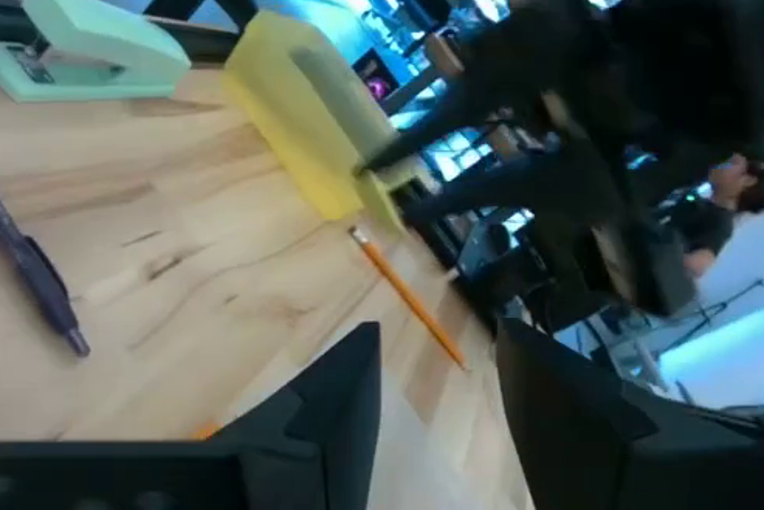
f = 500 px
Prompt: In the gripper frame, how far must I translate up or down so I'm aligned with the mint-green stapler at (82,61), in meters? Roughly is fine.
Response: Up by 0.06 m

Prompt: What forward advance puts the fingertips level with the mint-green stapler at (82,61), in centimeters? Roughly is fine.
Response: 21 cm

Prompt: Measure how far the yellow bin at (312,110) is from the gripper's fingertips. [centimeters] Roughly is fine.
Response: 35 cm

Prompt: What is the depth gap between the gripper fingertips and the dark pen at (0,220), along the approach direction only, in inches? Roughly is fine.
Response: 4 in

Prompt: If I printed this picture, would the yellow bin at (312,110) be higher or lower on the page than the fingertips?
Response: Higher

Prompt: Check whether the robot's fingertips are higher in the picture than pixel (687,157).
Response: No

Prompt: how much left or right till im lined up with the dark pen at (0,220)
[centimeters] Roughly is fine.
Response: Left by 18 cm

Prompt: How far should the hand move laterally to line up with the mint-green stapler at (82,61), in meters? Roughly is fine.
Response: Left by 0.19 m

